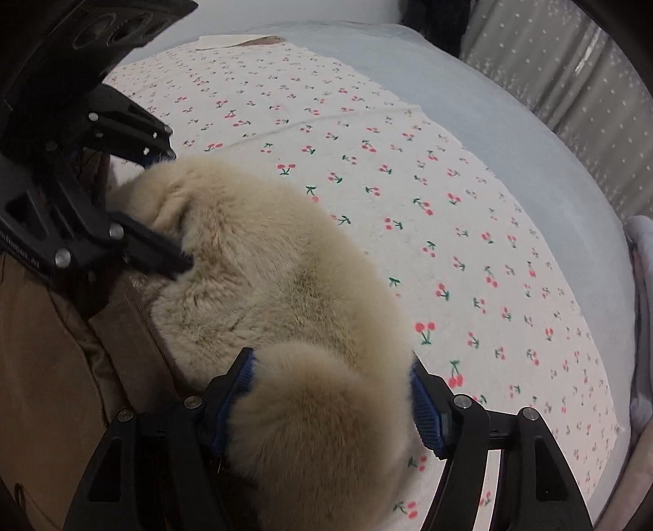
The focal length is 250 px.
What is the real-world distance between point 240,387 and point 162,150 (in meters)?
0.134

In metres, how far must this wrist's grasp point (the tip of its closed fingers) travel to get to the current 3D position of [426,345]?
0.058

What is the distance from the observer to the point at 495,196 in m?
0.212

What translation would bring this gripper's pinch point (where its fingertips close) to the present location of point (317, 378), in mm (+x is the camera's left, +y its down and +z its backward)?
(5, 1, 37)

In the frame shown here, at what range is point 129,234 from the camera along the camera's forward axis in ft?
0.248

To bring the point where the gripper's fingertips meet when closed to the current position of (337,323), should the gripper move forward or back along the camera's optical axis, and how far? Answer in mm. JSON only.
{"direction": "back", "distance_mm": 23}

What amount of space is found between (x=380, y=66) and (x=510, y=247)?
34.9cm

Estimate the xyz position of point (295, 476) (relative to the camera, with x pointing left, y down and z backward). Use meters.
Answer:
(0.012, 0.073, -0.073)

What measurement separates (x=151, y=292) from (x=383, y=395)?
11.1 cm

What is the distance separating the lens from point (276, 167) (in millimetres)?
174

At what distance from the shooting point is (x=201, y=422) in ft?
0.213

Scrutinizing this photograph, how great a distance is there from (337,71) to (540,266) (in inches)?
13.39

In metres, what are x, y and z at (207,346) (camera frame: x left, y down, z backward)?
(0.054, 0.030, -0.102)

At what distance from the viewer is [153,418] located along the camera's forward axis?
0.202ft

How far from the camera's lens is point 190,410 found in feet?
0.217

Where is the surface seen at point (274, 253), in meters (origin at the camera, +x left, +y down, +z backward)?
(0.024, -0.013, -0.115)

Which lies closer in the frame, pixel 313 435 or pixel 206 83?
pixel 313 435

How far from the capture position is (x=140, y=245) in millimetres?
78

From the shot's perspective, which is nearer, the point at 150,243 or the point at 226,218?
the point at 150,243

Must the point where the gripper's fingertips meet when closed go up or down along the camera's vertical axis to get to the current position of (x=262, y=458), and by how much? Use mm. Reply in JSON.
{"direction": "down", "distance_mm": 30}

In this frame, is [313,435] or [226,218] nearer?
[313,435]

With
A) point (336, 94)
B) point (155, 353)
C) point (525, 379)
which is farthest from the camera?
point (336, 94)

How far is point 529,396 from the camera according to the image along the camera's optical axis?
0.129 meters

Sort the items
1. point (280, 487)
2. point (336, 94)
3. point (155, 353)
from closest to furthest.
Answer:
1. point (280, 487)
2. point (155, 353)
3. point (336, 94)

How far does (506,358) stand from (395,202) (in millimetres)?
142

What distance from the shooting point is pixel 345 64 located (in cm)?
26.9

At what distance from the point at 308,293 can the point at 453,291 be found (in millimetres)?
104
